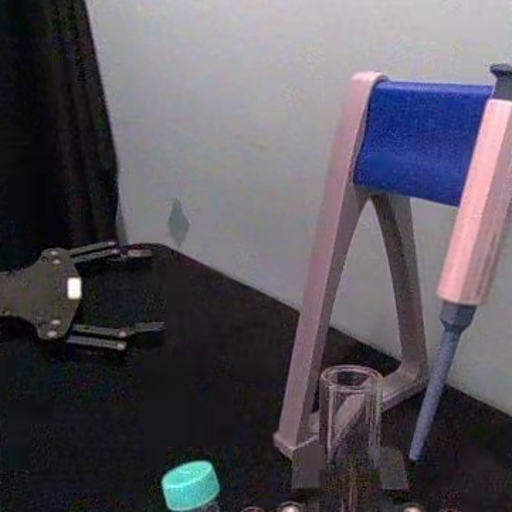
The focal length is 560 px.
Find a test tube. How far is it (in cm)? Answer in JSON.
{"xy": [355, 499], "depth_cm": 14.0}
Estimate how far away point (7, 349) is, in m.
0.59
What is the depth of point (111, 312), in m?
0.68
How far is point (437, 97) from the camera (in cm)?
32.6
